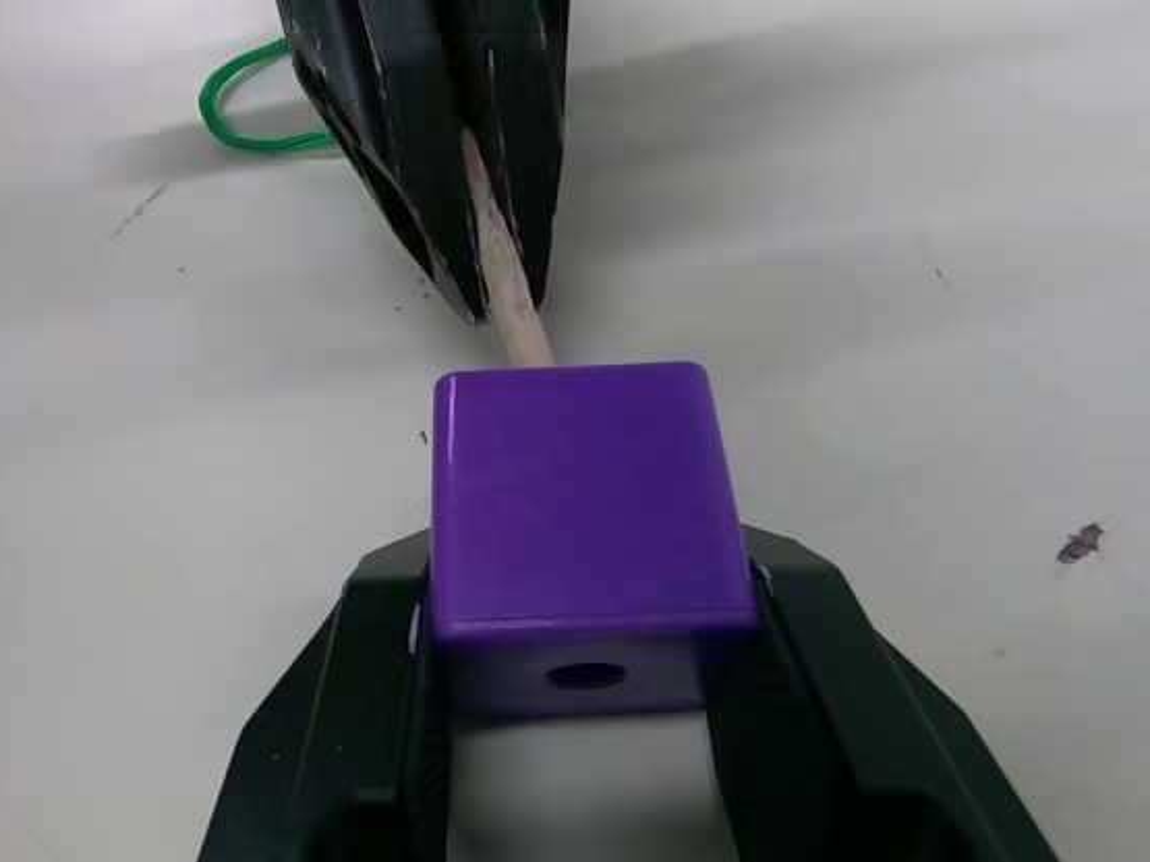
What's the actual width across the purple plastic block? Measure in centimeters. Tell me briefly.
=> Somewhere near 2.8 centimeters.
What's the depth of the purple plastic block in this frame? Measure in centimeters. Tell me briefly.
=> About 7.1 centimeters.
